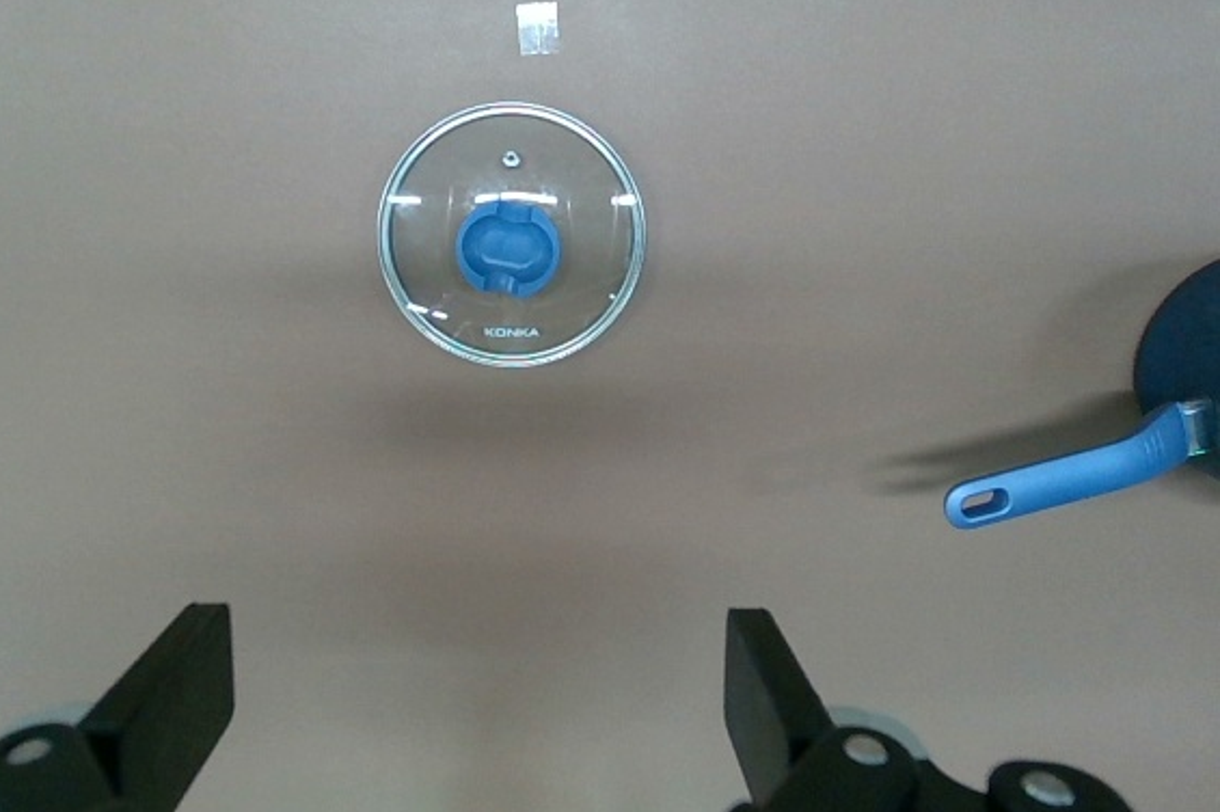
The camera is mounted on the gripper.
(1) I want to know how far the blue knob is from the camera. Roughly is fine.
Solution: 49 cm
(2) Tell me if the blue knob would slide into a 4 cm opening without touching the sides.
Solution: no
